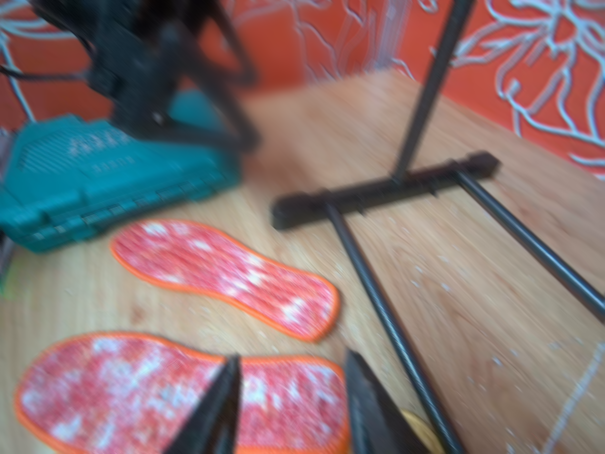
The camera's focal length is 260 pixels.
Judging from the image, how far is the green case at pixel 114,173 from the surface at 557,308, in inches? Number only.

18.0

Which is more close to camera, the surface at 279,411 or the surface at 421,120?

surface at 279,411

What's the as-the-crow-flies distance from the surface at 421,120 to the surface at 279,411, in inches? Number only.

10.7

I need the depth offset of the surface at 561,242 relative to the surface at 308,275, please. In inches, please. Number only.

1.9

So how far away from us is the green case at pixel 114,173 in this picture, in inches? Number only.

10.5

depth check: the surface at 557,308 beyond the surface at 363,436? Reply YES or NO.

YES

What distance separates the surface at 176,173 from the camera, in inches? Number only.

11.1

